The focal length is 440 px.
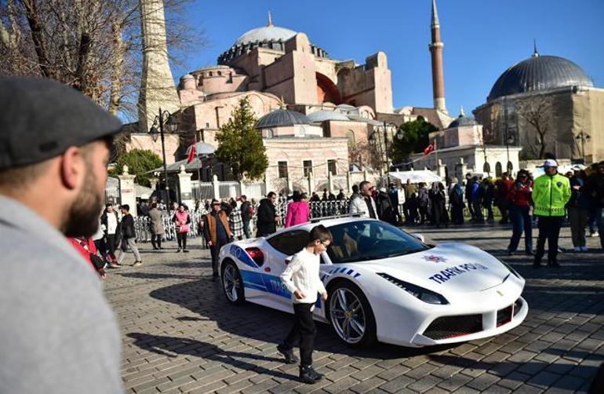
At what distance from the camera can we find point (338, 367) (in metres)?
4.36

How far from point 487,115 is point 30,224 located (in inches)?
2875

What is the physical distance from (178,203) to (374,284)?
1993cm

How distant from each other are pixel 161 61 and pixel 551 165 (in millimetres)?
16785

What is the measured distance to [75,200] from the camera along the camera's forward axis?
3.77 feet

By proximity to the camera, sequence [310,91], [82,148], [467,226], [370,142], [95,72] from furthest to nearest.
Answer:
[310,91]
[370,142]
[467,226]
[95,72]
[82,148]

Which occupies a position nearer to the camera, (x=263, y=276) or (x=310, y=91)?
(x=263, y=276)

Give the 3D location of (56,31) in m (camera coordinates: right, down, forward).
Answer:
(-6.05, -4.10, 10.88)

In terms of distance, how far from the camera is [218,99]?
57312 millimetres

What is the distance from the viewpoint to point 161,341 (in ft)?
18.8

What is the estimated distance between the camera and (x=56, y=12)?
34.8 feet

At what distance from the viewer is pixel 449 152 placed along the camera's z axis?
51.3m

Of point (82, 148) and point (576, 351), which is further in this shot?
point (576, 351)

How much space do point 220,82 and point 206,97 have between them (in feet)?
18.3

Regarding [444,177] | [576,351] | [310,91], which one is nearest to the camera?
[576,351]

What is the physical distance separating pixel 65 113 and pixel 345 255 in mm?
4737

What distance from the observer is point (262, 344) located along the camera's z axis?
525 centimetres

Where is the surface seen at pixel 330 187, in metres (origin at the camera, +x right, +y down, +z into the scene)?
(2.21, -0.70, 34.06)

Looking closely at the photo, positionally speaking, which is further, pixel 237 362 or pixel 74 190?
pixel 237 362

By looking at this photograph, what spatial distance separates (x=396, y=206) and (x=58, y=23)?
13.8 meters

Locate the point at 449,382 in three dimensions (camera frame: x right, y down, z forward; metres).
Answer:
(1.29, 1.61, 3.83)

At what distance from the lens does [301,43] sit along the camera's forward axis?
6719 cm

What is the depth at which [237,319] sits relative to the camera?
6.38 m
